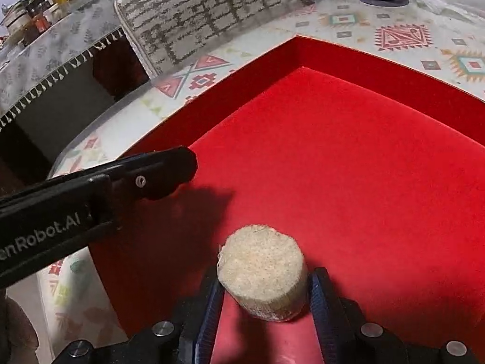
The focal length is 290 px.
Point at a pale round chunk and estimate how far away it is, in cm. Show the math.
Location: (262, 268)
Endpoints: (217, 273), (306, 273)
Size in the image = 306 − 217 = 89 px
Physical size ≈ 3.4 cm
Distance = focal length × physical size / size in the image = 290 × 3.4 / 89 = 11.1 cm
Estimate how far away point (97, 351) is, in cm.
6.7
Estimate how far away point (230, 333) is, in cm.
13.2
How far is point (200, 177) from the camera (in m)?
0.200
